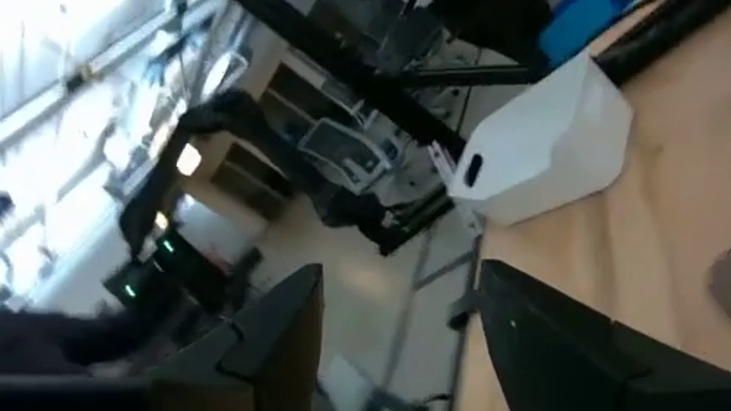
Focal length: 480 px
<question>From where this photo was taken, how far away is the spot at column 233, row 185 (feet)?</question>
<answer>15.1ft</answer>
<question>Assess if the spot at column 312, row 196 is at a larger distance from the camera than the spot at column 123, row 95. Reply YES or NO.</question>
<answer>NO</answer>
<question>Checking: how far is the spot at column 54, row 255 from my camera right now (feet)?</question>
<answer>13.9ft</answer>
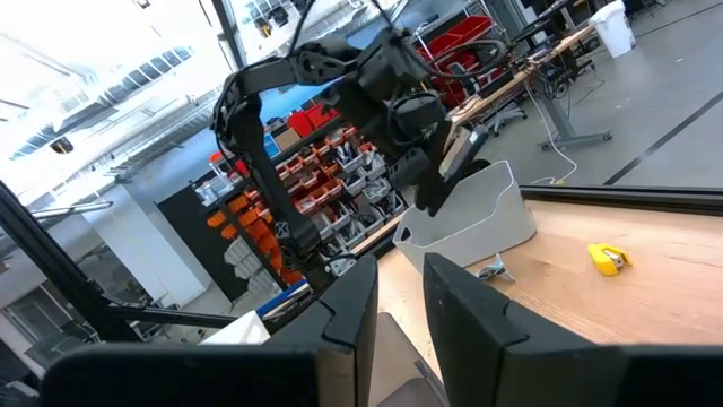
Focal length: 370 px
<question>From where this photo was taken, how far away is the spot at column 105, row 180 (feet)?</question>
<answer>13.9ft</answer>
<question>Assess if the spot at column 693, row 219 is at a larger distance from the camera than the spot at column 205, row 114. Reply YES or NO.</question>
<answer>NO</answer>
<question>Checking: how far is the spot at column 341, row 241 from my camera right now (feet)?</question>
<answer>8.0ft</answer>
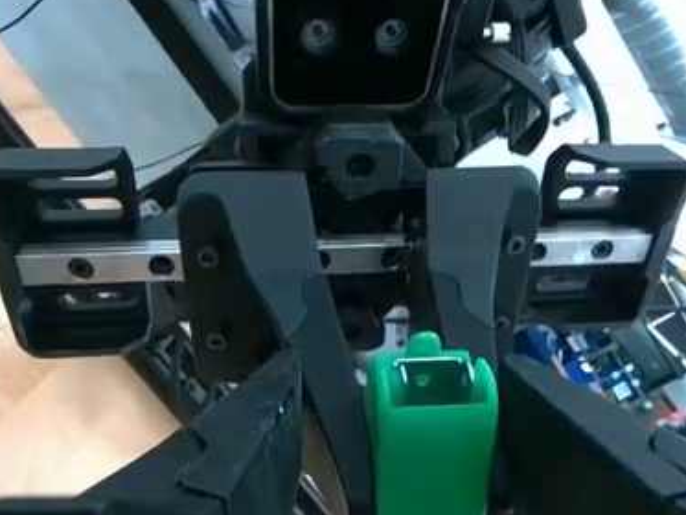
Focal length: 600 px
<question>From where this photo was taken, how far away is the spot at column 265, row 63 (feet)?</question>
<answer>0.5ft</answer>
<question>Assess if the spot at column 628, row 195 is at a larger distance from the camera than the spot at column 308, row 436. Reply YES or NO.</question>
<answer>YES</answer>
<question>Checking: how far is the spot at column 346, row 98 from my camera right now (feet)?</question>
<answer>0.5ft</answer>
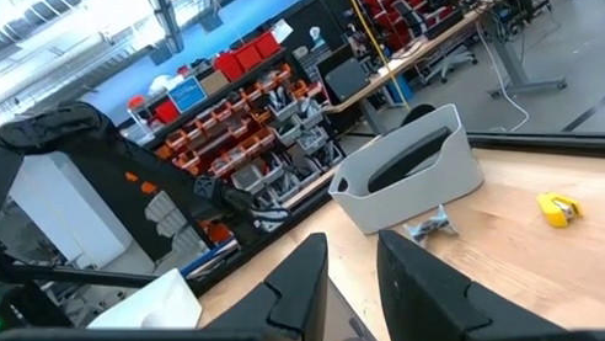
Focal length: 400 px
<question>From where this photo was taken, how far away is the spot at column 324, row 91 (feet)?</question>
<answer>8.6ft</answer>
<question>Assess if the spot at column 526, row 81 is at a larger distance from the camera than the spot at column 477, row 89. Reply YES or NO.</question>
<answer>NO</answer>
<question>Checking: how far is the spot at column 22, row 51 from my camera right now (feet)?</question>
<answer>12.2ft</answer>
